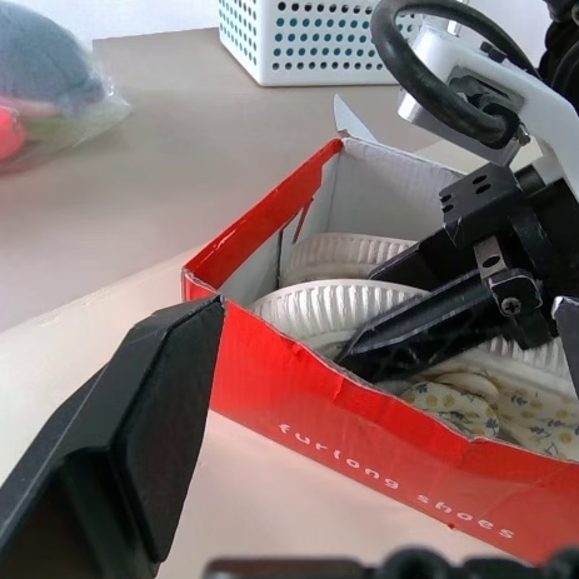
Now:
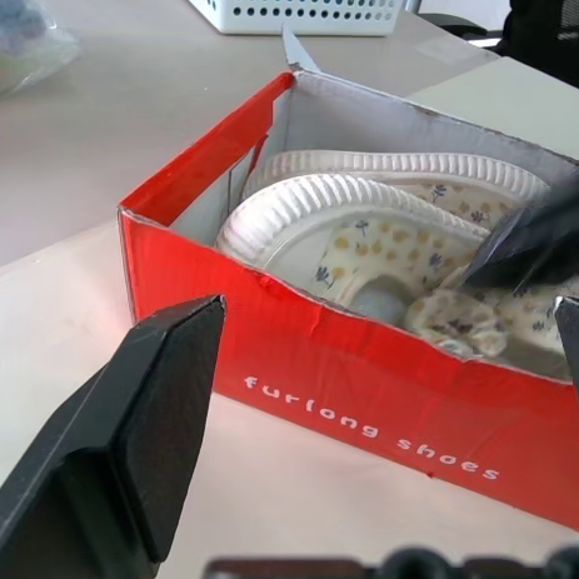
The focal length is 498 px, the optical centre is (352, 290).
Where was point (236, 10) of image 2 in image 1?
[275, 65]
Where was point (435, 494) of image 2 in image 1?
[455, 539]
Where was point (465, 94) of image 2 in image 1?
hidden
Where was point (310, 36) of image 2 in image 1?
[343, 86]
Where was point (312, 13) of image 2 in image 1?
[345, 65]
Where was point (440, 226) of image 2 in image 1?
moved
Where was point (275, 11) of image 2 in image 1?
[311, 65]
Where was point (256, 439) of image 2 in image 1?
[283, 479]
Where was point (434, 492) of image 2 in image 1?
[454, 537]
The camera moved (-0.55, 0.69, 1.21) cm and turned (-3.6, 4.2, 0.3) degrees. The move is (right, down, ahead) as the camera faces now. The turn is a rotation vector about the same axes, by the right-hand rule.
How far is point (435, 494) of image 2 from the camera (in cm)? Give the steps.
Match in image 1: (455, 539)
Lens distortion: small
Corrected for the turn = (455, 539) rotated by (3.6, -4.2, -0.3) degrees = (416, 498)
Disparity in x = 416 - 435 = -19 px
Pixels from centre = 416 - 352 = 64 px
Depth = (focal length * move right - pixels from centre * move ahead) / disparity = (498 * (-0.55) - 64 * 1.21) / (-19) = (-273.9 - 77.44) / (-19) = -351.34 / (-19) = 18.5 cm
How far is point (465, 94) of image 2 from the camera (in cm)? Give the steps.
Match in image 1: hidden, so can't triangulate
Estimated depth ≈ 50.1 cm
